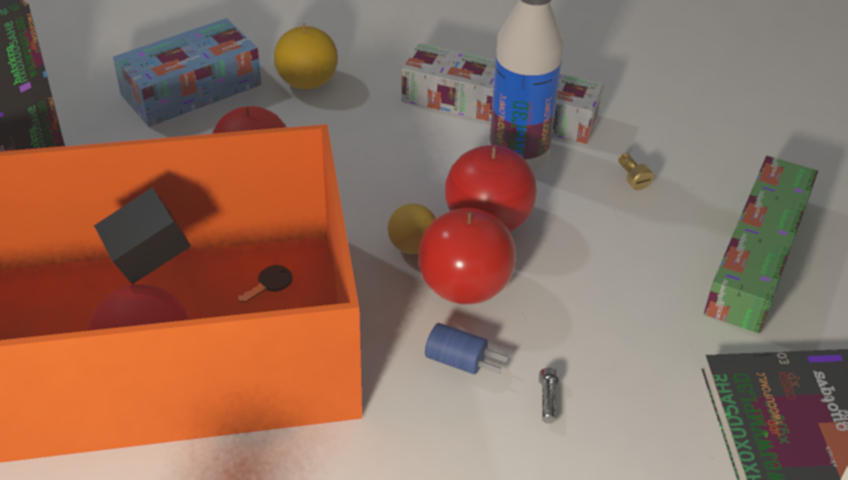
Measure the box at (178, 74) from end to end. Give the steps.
True size ≈ 13.8 cm
Endpoints: (121, 94), (257, 48)
Size in pixels = √((257 − 121)² + (94 − 48)²) = 144 px
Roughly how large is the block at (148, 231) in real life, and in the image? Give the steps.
True size ≈ 5.3 cm
Endpoints: (110, 256), (173, 216)
Size in pixels = √((173 − 110)² + (256 − 216)²) = 75 px
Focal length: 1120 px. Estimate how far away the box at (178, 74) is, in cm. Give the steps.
Depth = focal length × true size ÷ size in pixels = 1120 × 13.8 ÷ 144 = 107.3 cm
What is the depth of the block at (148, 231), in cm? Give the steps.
Depth = focal length × true size ÷ size in pixels = 1120 × 5.3 ÷ 75 = 79.1 cm
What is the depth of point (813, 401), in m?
0.820
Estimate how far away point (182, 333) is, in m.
0.727
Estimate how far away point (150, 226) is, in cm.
80.9
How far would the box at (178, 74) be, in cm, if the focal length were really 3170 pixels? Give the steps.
Depth = focal length × true size ÷ size in pixels = 3170 × 13.8 ÷ 144 = 303.8 cm
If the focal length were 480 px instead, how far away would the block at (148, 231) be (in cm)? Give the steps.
Depth = focal length × true size ÷ size in pixels = 480 × 5.3 ÷ 75 = 33.9 cm
